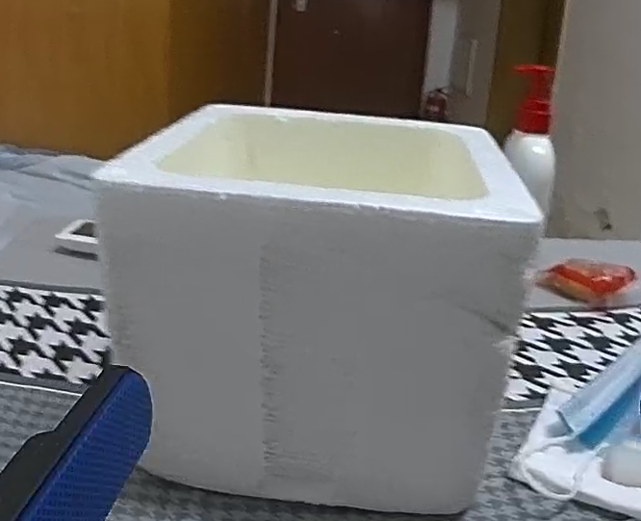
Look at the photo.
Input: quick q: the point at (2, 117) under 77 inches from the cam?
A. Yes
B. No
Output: A. Yes
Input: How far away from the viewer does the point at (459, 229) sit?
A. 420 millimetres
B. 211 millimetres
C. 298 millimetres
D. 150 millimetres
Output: B. 211 millimetres
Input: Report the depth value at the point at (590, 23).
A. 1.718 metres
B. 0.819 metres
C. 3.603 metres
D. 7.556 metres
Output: A. 1.718 metres
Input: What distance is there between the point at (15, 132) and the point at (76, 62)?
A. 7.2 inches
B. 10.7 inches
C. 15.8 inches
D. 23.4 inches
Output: B. 10.7 inches
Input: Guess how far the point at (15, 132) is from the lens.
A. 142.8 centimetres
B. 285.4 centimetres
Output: A. 142.8 centimetres
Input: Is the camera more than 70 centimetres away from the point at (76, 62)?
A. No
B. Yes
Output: B. Yes
